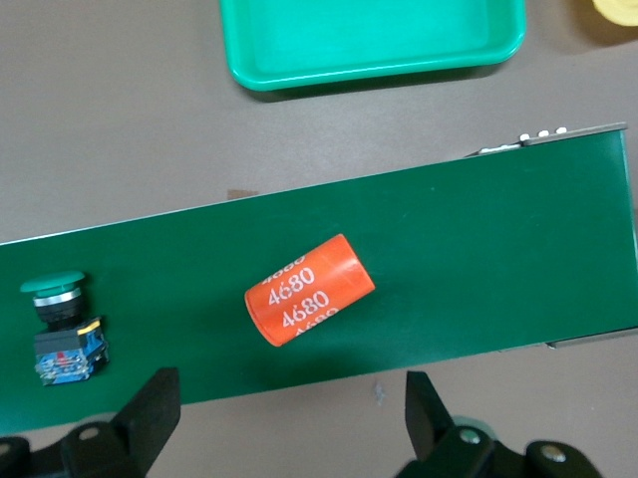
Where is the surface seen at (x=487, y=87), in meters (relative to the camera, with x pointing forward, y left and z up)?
(0.348, -0.151, 0.140)

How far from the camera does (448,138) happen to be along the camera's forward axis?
13.83 inches

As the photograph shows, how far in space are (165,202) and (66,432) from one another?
0.808ft

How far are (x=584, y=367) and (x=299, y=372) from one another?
0.914ft

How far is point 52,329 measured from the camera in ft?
0.894

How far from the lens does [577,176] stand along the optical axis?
0.286 metres

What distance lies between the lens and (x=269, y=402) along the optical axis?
14.56 inches

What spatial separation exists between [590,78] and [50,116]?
495 millimetres

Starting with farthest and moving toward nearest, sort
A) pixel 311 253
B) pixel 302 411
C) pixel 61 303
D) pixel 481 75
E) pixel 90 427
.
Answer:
pixel 302 411 > pixel 481 75 > pixel 61 303 > pixel 311 253 > pixel 90 427

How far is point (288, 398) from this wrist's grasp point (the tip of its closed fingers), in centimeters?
22.7

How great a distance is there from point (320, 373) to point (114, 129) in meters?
0.285

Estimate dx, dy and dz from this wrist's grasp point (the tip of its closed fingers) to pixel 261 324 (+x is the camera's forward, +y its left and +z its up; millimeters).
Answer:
(57, 23, 12)

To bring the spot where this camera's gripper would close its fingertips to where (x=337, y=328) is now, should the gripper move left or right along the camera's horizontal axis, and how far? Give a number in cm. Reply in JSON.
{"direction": "right", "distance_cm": 2.3}

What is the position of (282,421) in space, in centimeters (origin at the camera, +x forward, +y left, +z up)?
(37.1, 3.8, -17.5)

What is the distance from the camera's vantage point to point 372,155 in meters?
0.353

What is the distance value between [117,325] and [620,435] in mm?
466

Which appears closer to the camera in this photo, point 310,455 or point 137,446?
point 137,446

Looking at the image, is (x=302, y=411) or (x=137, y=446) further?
(x=302, y=411)

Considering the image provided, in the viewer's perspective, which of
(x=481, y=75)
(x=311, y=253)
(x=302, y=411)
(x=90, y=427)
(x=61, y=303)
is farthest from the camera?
(x=302, y=411)

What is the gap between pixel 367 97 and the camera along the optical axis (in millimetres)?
349

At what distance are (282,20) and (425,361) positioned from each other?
317mm

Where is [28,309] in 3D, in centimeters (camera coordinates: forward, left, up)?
(29.0, 22.2, -5.2)

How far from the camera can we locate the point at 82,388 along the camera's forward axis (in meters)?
0.294

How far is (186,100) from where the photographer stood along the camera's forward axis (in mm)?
351

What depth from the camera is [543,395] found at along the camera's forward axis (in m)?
0.367

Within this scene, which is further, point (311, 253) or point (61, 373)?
point (61, 373)

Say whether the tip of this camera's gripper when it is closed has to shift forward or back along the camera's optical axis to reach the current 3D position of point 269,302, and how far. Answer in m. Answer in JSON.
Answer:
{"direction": "forward", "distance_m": 0.054}
